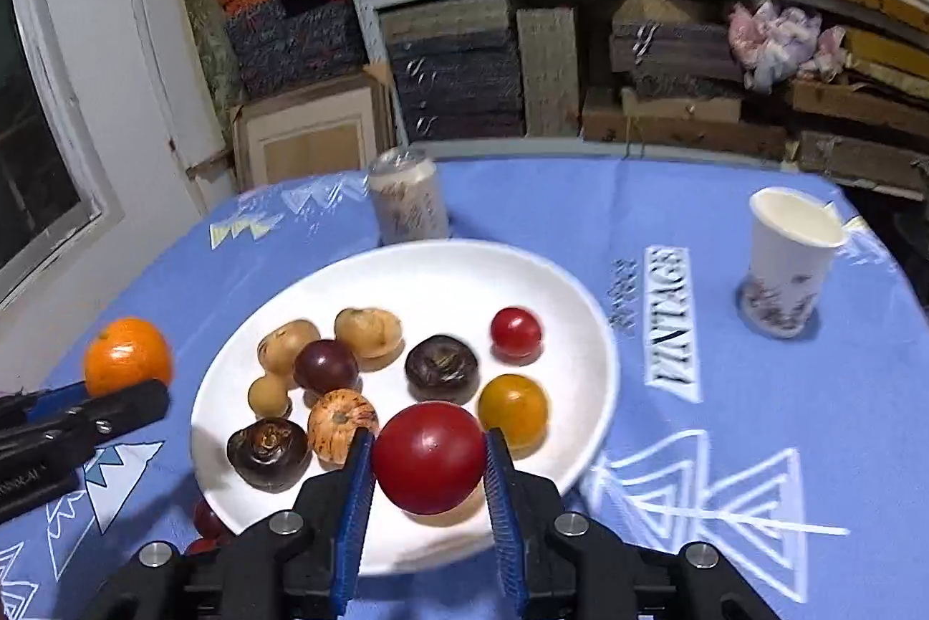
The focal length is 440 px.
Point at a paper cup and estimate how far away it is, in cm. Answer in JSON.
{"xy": [786, 264], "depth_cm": 20.1}
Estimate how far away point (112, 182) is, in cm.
107.9
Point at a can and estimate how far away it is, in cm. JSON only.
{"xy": [410, 199], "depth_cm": 36.2}
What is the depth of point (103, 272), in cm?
110.5
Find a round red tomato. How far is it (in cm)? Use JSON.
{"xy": [430, 464], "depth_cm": 10.6}
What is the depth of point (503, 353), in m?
0.263
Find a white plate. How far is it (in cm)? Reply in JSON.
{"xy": [571, 299], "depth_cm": 26.4}
